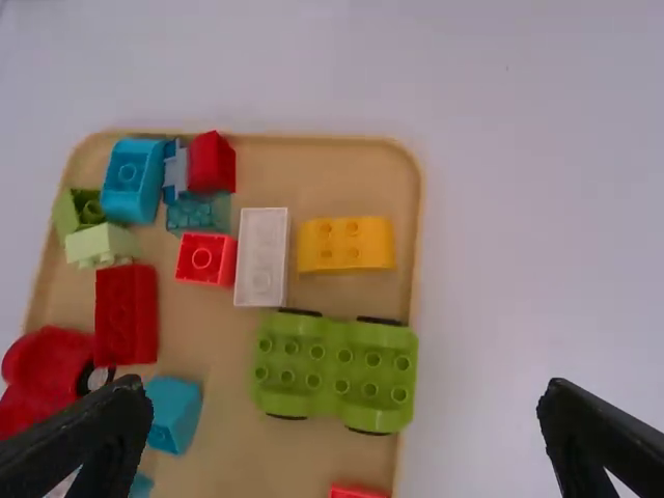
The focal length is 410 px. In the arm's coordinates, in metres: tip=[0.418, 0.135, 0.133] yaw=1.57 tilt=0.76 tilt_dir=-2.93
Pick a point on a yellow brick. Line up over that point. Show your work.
Yellow brick: pixel (344, 246)
Where the gripper would land: (389, 383)
Error right in the image: about -0.024 m
Error up in the image: about 0.079 m
Image right, in the arm's axes = (cos(yaw), sin(yaw)) = (cos(1.57), sin(1.57)) = (0.001, 1.000)
Image up, in the arm's axes = (-sin(yaw), cos(yaw)) = (-1.000, 0.001)
Move = error right * image right + error up * image up = -0.024 * (0.001, 1.000) + 0.079 * (-1.000, 0.001) = (-0.079, -0.024) m
Goal = tip + move = (0.418, 0.135) + (-0.079, -0.024) = (0.339, 0.111) m
Length of the move = sqrt((-0.079)^2 + (-0.024)^2) = 0.083 m
Lined up before moving (within 0.02 m)? 0.083 >= 0.02, so no
